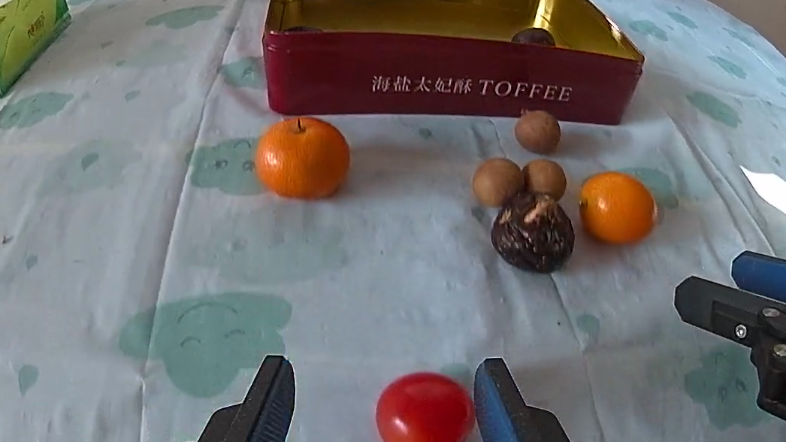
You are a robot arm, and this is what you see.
Prompt: Working right-to-left across the frame, which of the red tomato at (423, 411) and the orange at (302, 156) gets handled last, the red tomato at (423, 411) or the orange at (302, 156)?
(A) the orange
(B) the red tomato
Response: (A) the orange

Prompt: Sweeping your eyes across this photo in one direction, from which side, left or right, should you start so that the green tissue pack is seen before the wrinkled dark fruit at (531, 228)?
(A) left
(B) right
Response: (A) left

Prompt: If the screen darkens row by row starting at the bottom, which of the wrinkled dark fruit at (531, 228) or the green tissue pack goes dark first?
(A) the wrinkled dark fruit
(B) the green tissue pack
Response: (A) the wrinkled dark fruit

Prompt: If the orange at (302, 156) were nudged slightly rightward in the image, would it get farther sideways from the red tomato at (423, 411)?
(A) no
(B) yes
Response: (A) no

Prompt: Switching sharp focus from the red tomato at (423, 411) to the orange at (302, 156), should the focus distance move farther or nearer?
(A) nearer
(B) farther
Response: (B) farther

Prompt: If the arm reached for the image centre instead of the green tissue pack, which way would it be off from the green tissue pack, left or right?
(A) right
(B) left
Response: (A) right

